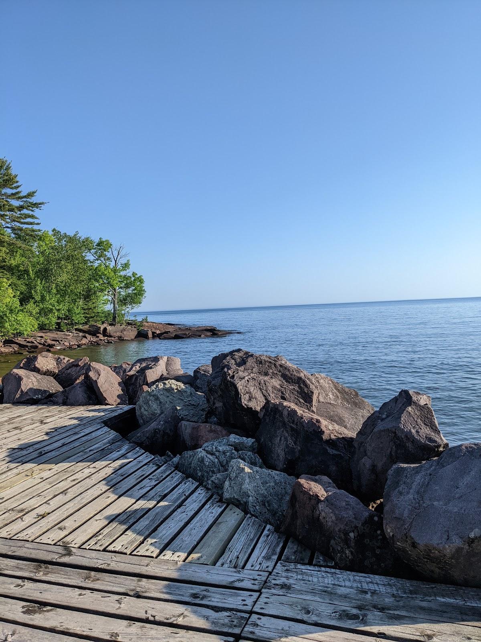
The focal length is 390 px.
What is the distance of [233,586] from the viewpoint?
2.97 m

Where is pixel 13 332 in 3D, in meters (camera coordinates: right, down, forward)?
(-20.97, 1.06, 36.12)

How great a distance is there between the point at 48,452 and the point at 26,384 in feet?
13.1

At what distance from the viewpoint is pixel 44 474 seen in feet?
17.0

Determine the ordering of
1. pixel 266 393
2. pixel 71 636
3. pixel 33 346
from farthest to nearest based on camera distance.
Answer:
1. pixel 33 346
2. pixel 266 393
3. pixel 71 636

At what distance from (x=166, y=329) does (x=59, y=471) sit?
176 ft

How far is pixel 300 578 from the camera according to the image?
10.1 feet

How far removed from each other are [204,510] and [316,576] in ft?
4.76

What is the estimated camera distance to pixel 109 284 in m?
56.9

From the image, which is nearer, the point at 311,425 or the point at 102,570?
the point at 102,570

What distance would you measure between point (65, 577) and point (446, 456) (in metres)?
3.32

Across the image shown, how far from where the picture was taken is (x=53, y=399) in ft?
30.1

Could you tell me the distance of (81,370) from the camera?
10445mm

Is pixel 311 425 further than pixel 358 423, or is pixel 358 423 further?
pixel 358 423

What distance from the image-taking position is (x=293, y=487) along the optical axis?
12.3 ft

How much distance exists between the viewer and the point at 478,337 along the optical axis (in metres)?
34.2

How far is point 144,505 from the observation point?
4.29 metres

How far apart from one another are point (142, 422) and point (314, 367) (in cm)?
1585

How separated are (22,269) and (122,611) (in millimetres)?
49241

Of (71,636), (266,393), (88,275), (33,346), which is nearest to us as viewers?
(71,636)

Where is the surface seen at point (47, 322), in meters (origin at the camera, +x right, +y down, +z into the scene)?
(-22.63, 0.16, 45.69)

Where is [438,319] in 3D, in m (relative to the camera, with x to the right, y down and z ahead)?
(31.79, -0.16, 62.75)

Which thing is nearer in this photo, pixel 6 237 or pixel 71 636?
pixel 71 636
